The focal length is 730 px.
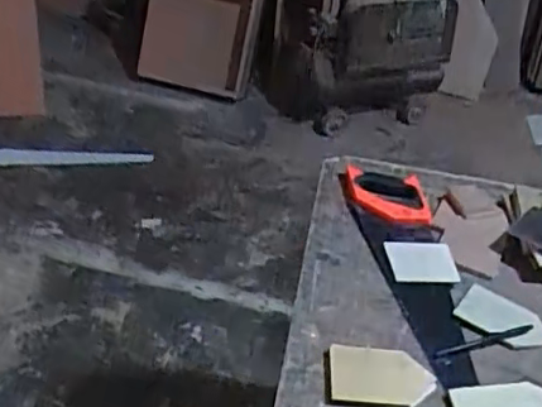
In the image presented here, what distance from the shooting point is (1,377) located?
1.813 meters

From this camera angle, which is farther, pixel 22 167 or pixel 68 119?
pixel 68 119

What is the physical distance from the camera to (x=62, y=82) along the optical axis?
2.742m

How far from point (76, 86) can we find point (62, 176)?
503mm

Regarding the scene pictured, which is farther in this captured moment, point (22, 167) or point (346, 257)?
point (22, 167)

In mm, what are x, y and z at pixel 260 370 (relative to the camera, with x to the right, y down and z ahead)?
(-26, 430, 1881)

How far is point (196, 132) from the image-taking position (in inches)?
101.14

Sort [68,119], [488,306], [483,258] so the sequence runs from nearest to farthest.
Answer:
[488,306] < [483,258] < [68,119]

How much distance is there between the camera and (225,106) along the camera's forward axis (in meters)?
2.613

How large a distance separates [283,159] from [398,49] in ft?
1.896

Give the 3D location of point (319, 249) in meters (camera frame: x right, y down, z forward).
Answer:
(0.067, 0.064, 1.022)

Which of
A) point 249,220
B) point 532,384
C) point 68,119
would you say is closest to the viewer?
point 532,384

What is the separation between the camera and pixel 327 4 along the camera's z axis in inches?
99.95

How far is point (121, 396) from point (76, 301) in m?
0.319

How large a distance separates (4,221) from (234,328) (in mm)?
794

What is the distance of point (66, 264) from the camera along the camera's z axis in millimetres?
2081

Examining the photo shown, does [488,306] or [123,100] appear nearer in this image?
[488,306]

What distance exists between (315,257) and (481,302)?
23.2 cm

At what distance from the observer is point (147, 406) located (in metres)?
1.792

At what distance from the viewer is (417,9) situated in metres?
2.461

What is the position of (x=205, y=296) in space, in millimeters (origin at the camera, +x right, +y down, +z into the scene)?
(-186, 264, 2093)

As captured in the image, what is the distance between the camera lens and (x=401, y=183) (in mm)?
1163

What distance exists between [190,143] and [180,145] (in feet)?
0.116
